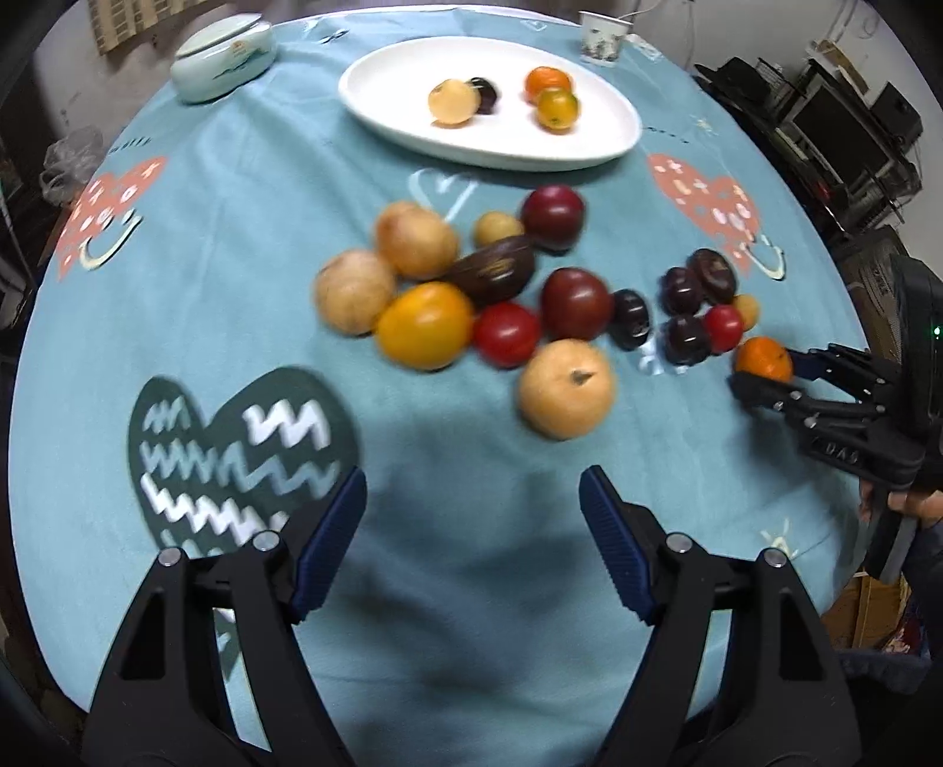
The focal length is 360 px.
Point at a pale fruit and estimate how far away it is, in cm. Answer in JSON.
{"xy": [567, 384], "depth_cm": 14.5}
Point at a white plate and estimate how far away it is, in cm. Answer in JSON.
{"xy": [384, 86], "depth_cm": 24.0}
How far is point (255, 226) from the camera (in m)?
0.183
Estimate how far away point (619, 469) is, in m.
0.165
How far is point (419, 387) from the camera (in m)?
0.166
